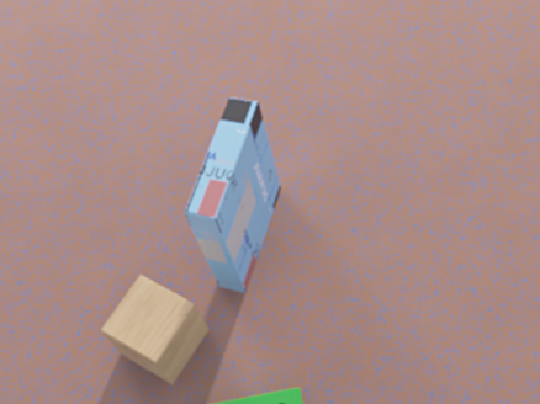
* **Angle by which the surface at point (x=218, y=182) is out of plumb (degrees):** 90
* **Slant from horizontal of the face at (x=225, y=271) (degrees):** 90
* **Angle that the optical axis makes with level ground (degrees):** 59
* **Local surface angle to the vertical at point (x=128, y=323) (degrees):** 90
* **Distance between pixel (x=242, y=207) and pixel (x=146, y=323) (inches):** 3.9
